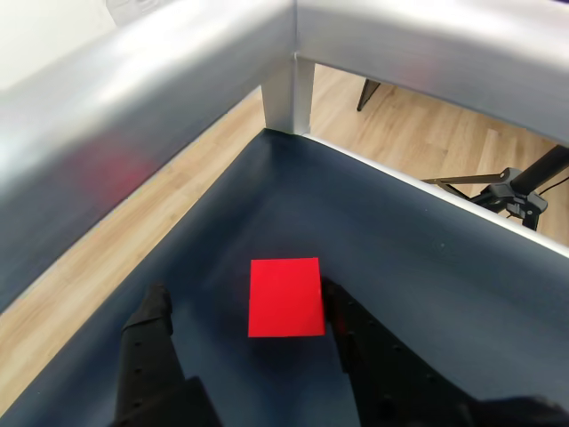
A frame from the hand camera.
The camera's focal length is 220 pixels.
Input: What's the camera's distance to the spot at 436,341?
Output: 12.9cm
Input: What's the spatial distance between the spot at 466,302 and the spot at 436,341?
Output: 3.2cm
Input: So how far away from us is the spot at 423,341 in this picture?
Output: 12.9cm
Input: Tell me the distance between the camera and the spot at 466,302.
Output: 13.6cm
